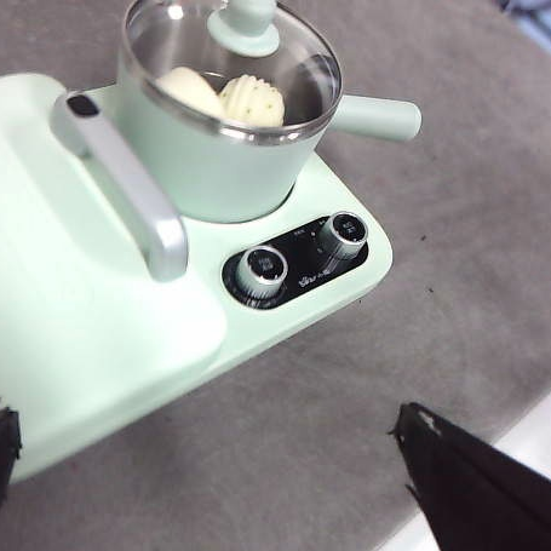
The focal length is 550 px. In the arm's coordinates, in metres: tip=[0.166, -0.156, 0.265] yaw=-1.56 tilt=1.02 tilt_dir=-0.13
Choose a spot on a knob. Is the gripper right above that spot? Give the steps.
Knob: pixel (262, 271)
Spot straight below the gripper: below the image
Error right in the image: about 0.071 m
Error up in the image: about 0.184 m
Image right, in the arm's axes = (cos(yaw), sin(yaw)) = (cos(-1.56), sin(-1.56)) = (0.011, -1.000)
Image up, in the arm's axes = (-sin(yaw), cos(yaw)) = (1.000, 0.011)
Move = error right * image right + error up * image up = 0.071 * (0.011, -1.000) + 0.184 * (1.000, 0.011) = (0.185, -0.069) m
Goal = tip + move = (0.166, -0.156) + (0.185, -0.069) = (0.351, -0.225) m
Length of the move = sqrt(0.185^2 + (-0.069)^2) = 0.197 m
Lined up (within 0.02 m)? 0.197 >= 0.02, so no
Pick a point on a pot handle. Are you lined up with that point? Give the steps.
Pot handle: pixel (363, 115)
Spot straight below the gripper: below the image
Error right in the image: about 0.146 m
Error up in the image: about 0.316 m
Image right, in the arm's axes = (cos(yaw), sin(yaw)) = (cos(-1.56), sin(-1.56)) = (0.011, -1.000)
Image up, in the arm's axes = (-sin(yaw), cos(yaw)) = (1.000, 0.011)
Move = error right * image right + error up * image up = 0.146 * (0.011, -1.000) + 0.316 * (1.000, 0.011) = (0.318, -0.143) m
Goal = tip + move = (0.166, -0.156) + (0.318, -0.143) = (0.484, -0.299) m
Length of the move = sqrt(0.318^2 + (-0.143)^2) = 0.349 m
Lined up (within 0.02 m)? 0.349 >= 0.02, so no
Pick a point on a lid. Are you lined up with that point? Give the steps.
Lid: pixel (167, 36)
Spot straight below the gripper: below the image
Error right in the image: about -0.011 m
Error up in the image: about 0.331 m
Image right, in the arm's axes = (cos(yaw), sin(yaw)) = (cos(-1.56), sin(-1.56)) = (0.011, -1.000)
Image up, in the arm's axes = (-sin(yaw), cos(yaw)) = (1.000, 0.011)
Move = error right * image right + error up * image up = -0.011 * (0.011, -1.000) + 0.331 * (1.000, 0.011) = (0.331, 0.015) m
Goal = tip + move = (0.166, -0.156) + (0.331, 0.015) = (0.497, -0.141) m
Length of the move = sqrt(0.331^2 + 0.015^2) = 0.331 m
Lined up (within 0.02 m)? 0.331 >= 0.02, so no
